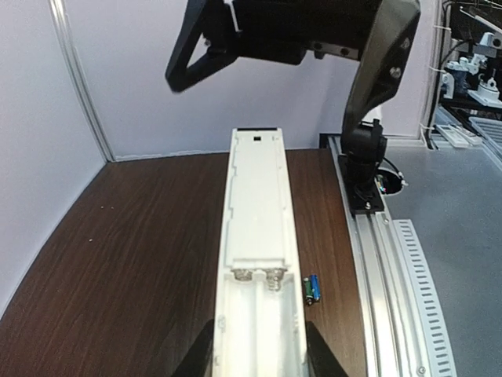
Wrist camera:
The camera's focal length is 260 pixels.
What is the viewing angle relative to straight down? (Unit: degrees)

52

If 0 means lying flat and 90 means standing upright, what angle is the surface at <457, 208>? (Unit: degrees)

0

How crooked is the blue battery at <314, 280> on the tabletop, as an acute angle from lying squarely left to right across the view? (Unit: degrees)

89

